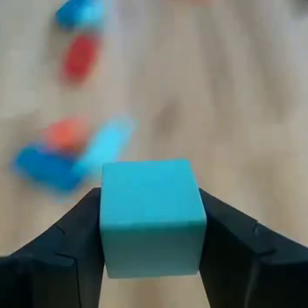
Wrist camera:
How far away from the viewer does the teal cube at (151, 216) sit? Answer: Roughly 8.0 cm.
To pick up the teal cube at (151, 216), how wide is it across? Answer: I'd put it at 3.0 cm.
